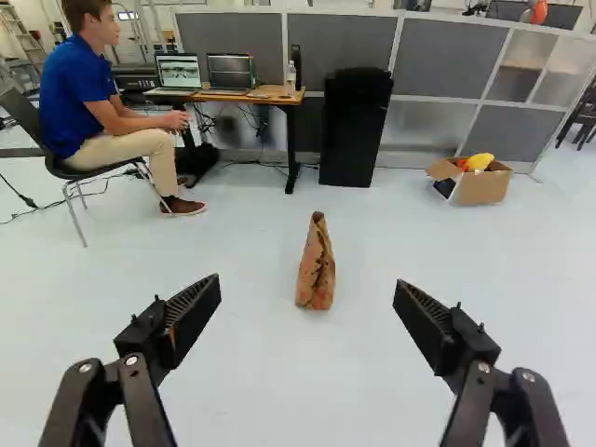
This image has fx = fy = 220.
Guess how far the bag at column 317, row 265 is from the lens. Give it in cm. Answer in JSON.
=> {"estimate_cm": 91.9}
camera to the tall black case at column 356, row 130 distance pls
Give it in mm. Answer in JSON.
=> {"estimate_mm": 1657}
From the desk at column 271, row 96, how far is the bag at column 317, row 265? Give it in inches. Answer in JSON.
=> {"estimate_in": 44.9}
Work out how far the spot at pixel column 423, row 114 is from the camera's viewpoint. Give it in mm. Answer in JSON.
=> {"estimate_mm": 1928}
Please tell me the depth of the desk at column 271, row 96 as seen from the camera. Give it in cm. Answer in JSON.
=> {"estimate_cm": 140.5}
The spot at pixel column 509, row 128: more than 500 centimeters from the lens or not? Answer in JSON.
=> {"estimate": false}
